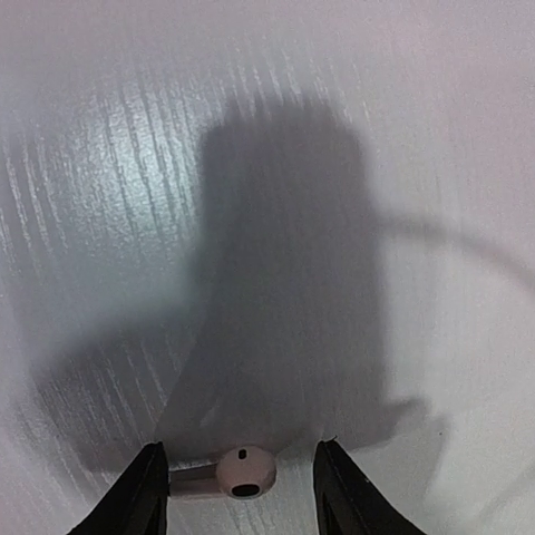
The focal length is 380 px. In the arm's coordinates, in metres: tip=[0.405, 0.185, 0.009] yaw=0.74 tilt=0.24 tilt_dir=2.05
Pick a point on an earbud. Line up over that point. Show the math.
Earbud: pixel (242, 476)
Spot straight below the gripper: (240, 462)
Gap right in the image ≈ 0.001 m
Gap up in the image ≈ 0.004 m
Image right, in the arm's axes = (cos(yaw), sin(yaw)) = (cos(0.74), sin(0.74)) = (0.738, 0.674)
Image up, in the arm's axes = (-sin(yaw), cos(yaw)) = (-0.674, 0.738)
Move = gap right × image right + gap up × image up = 0.001 × (0.738, 0.674) + 0.004 × (-0.674, 0.738) = (-0.002, 0.004) m
Target = tip + move = (0.405, 0.185) + (-0.002, 0.004) = (0.403, 0.189) m
Length of the move = √((-0.002)² + 0.004²) = 0.004 m
Lined up before the move (within 0.02 m)? 0.004 < 0.02, so yes
